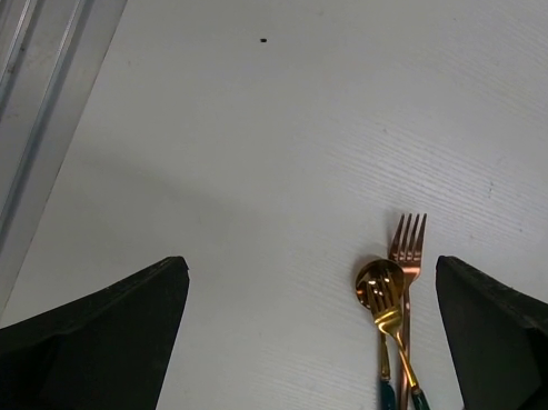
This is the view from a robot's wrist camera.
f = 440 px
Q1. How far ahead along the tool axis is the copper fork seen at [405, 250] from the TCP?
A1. Roughly 11.5 cm

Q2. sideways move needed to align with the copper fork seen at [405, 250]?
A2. Right by 6.9 cm

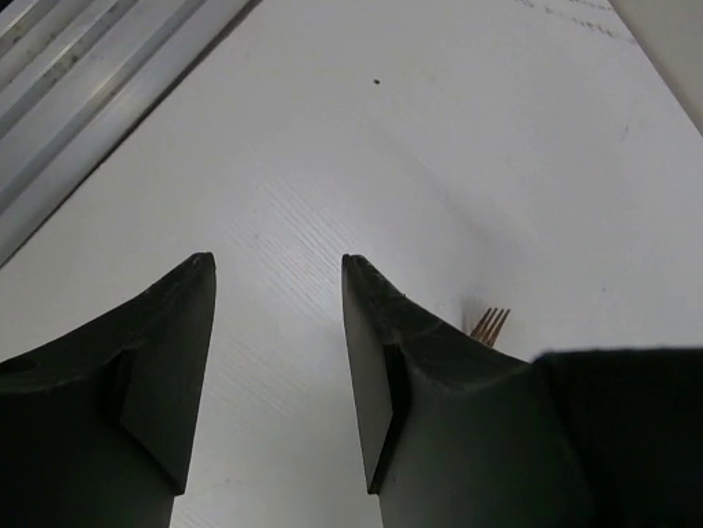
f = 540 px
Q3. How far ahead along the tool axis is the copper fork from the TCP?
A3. Roughly 11.4 cm

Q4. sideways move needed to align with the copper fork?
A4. Right by 16.2 cm

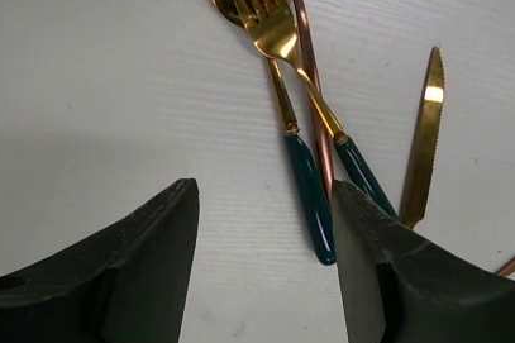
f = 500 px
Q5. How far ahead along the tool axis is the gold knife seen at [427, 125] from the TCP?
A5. Roughly 10.6 cm

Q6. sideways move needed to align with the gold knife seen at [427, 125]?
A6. Right by 9.2 cm

